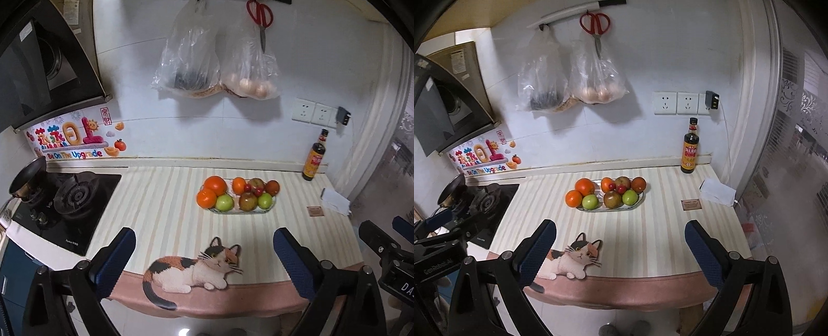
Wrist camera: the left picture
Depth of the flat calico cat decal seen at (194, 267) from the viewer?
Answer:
Around 405 mm.
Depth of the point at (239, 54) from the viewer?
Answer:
Around 371 mm.
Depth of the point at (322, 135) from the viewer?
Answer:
Around 549 mm.
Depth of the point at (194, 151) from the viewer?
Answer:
Around 695 mm.
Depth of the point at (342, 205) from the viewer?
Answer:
Around 534 mm.
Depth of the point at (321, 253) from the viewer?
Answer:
Around 411 mm.
